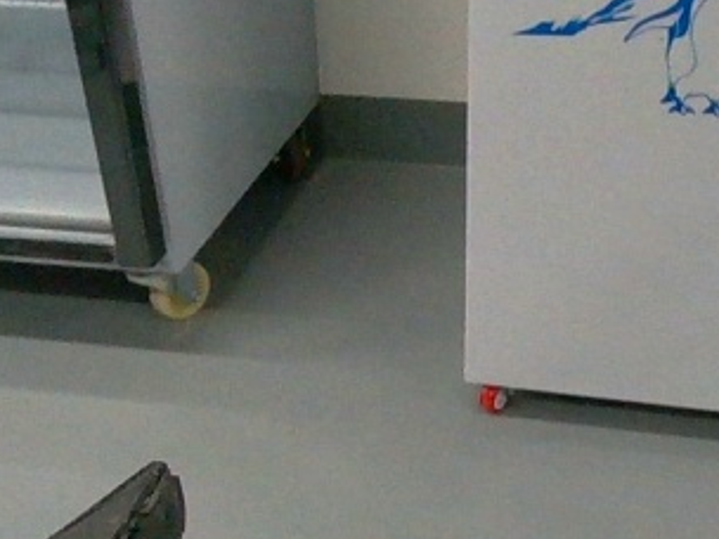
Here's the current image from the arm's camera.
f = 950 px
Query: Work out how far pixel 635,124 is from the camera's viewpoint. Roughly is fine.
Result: 70 centimeters
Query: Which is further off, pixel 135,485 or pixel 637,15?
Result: Pixel 637,15
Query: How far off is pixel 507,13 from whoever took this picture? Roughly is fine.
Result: 69 centimeters
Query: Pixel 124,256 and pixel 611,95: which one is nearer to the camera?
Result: Pixel 611,95
